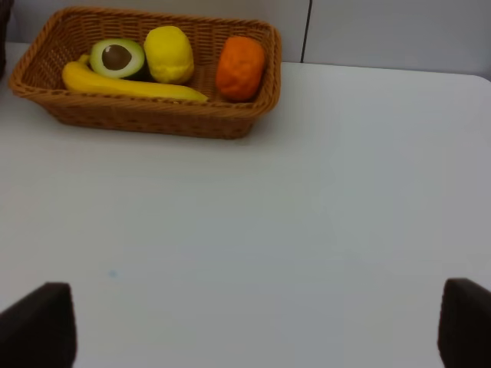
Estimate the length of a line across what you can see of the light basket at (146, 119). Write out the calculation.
Actual size ≈ 29.5 cm
Opposite edges: (17, 62), (280, 83)
Size in the image = √((280 - 17)² + (83 - 62)²) = 264 px
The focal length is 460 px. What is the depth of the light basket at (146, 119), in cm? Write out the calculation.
Depth = focal length · actual size / size in the image = 460 · 29.5 / 264 = 51.4 cm
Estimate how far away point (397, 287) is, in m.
0.429
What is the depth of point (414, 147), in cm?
56.5
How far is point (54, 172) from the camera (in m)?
0.509
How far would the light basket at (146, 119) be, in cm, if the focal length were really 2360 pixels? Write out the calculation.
Depth = focal length · actual size / size in the image = 2360 · 29.5 / 264 = 263.7 cm
